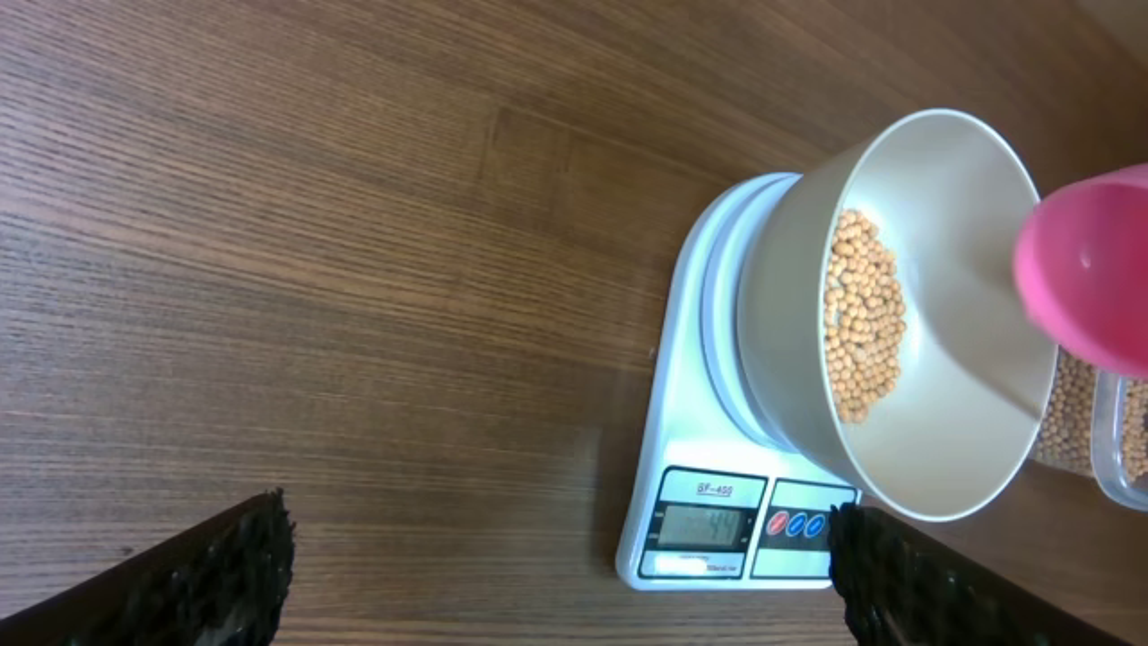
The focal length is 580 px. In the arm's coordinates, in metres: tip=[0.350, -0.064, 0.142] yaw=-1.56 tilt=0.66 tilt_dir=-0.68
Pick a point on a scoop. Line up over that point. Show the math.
Scoop: pixel (1082, 243)
Going straight down, the gripper lands at: (399, 418)
Gap right in the image ≈ 0.221 m
Gap up in the image ≈ 0.071 m
Image right, in the arm's axes = (cos(yaw), sin(yaw)) = (cos(-1.56), sin(-1.56)) = (0.011, -1.000)
Image up, in the arm's axes = (-sin(yaw), cos(yaw)) = (1.000, 0.011)
Move = gap right * image right + gap up * image up = 0.221 * (0.011, -1.000) + 0.071 * (1.000, 0.011) = (0.073, -0.220) m
Target = tip + move = (0.350, -0.064) + (0.073, -0.220) = (0.423, -0.284) m
Length of the move = sqrt(0.073^2 + (-0.220)^2) = 0.232 m
Already lined up (within 0.02 m)? 0.232 >= 0.02, so no
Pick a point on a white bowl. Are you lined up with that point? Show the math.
White bowl: pixel (935, 178)
Going straight down, the gripper lands at: (399, 418)
Gap right in the image ≈ 0.228 m
Gap up in the image ≈ 0.111 m
Image right, in the arm's axes = (cos(yaw), sin(yaw)) = (cos(-1.56), sin(-1.56)) = (0.011, -1.000)
Image up, in the arm's axes = (-sin(yaw), cos(yaw)) = (1.000, 0.011)
Move = gap right * image right + gap up * image up = 0.228 * (0.011, -1.000) + 0.111 * (1.000, 0.011) = (0.114, -0.227) m
Target = tip + move = (0.350, -0.064) + (0.114, -0.227) = (0.464, -0.291) m
Length of the move = sqrt(0.114^2 + (-0.227)^2) = 0.254 m
Lined up (within 0.02 m)? 0.254 >= 0.02, so no
